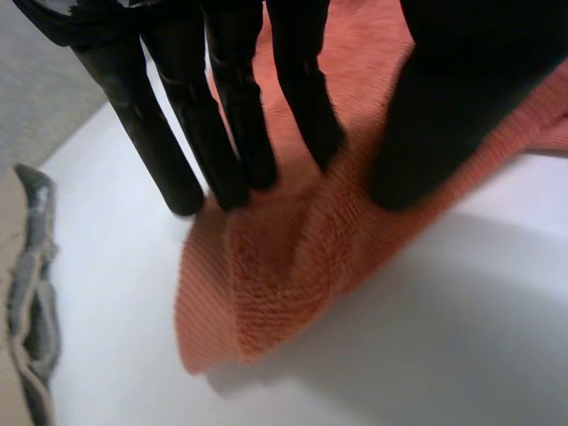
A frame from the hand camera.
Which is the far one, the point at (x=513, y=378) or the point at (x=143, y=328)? point at (x=143, y=328)
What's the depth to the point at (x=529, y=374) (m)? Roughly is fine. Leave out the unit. 0.09
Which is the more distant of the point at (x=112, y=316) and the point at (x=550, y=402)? point at (x=112, y=316)
